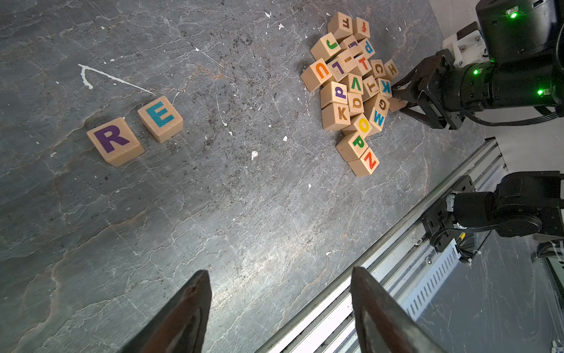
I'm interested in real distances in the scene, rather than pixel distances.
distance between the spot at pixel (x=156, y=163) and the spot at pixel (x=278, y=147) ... 14.5 cm
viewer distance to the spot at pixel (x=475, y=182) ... 49.5 cm
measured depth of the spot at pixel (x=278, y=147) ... 28.5 cm
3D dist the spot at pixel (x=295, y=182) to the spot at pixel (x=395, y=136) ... 23.8 cm
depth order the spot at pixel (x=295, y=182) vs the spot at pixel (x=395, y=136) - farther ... The spot at pixel (x=395, y=136)
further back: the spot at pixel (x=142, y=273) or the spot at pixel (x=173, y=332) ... The spot at pixel (x=142, y=273)
